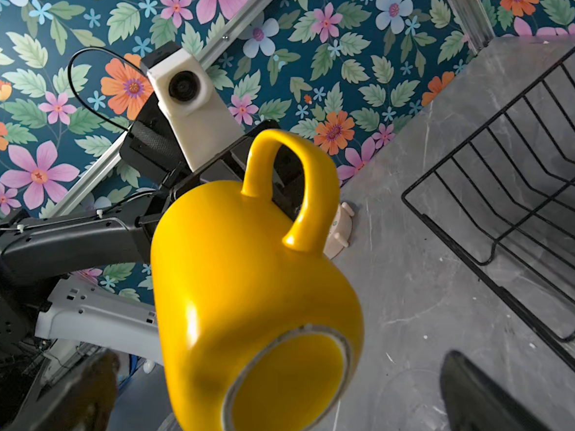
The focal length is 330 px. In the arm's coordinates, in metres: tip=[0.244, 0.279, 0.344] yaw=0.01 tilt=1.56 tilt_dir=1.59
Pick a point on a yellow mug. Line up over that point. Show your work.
Yellow mug: at (259, 313)
Spot straight below the gripper: below the image
Error right in the image ≈ 0.000 m
Error up in the image ≈ 0.013 m
Image right, in the arm's axes = (cos(yaw), sin(yaw)) = (cos(0.01), sin(0.01)) = (1.000, 0.010)
Image up, in the arm's axes = (-sin(yaw), cos(yaw)) = (-0.010, 1.000)
Move = error right × image right + error up × image up = 0.000 × (1.000, 0.010) + 0.013 × (-0.010, 1.000) = (0.000, 0.013) m
Target = tip + move = (0.244, 0.279) + (0.000, 0.013) = (0.244, 0.292) m
Length of the move = √(0.000² + 0.013²) = 0.013 m
Lined up already (within 0.02 m)? 0.013 < 0.02, so yes
